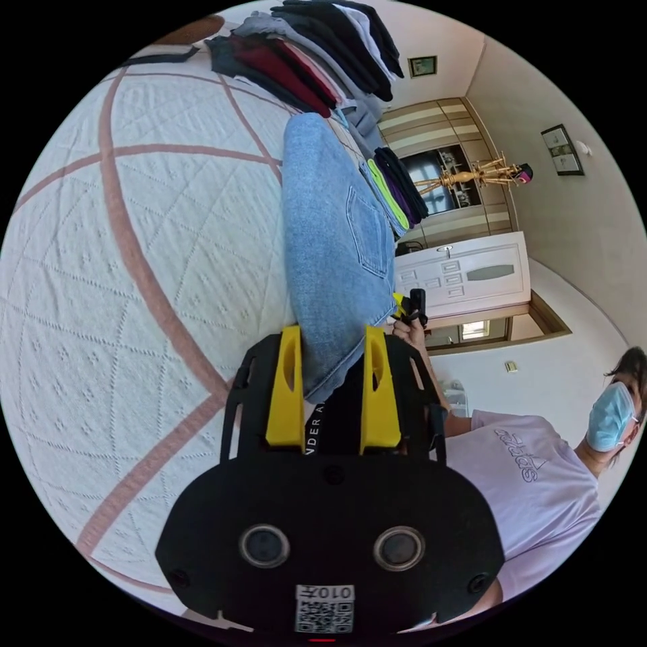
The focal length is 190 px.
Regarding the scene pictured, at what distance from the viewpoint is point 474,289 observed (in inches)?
92.26

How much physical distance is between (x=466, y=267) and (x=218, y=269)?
125.84 inches

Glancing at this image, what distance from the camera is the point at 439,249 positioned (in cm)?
236.8

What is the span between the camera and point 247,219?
0.175 metres

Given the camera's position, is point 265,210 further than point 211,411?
Yes

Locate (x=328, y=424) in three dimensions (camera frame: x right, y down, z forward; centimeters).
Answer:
(0.7, 21.2, 39.3)

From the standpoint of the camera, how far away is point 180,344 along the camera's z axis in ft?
0.373

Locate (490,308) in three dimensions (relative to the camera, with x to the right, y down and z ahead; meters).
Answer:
(2.631, -0.339, 2.321)

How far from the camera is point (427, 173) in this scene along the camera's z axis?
289.9 centimetres

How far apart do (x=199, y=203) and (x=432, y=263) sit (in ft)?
10.193

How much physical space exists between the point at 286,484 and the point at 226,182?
250mm

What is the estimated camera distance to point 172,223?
11.0 cm

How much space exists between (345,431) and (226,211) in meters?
0.453

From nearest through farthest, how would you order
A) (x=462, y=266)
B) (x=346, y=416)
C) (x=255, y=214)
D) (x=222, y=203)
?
(x=222, y=203)
(x=255, y=214)
(x=346, y=416)
(x=462, y=266)

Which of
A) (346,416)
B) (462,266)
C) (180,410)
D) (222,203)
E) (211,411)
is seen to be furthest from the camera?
(462,266)

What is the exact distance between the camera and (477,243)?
205.0 cm

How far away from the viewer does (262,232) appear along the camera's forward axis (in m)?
0.192

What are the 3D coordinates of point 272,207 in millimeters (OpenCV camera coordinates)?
(-66, -152, 203)

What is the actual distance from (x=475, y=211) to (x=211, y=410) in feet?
17.052

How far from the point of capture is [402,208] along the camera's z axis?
0.871m

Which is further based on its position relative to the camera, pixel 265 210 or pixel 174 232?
pixel 265 210

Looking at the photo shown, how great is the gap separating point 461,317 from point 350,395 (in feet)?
10.198

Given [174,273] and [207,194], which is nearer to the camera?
[174,273]
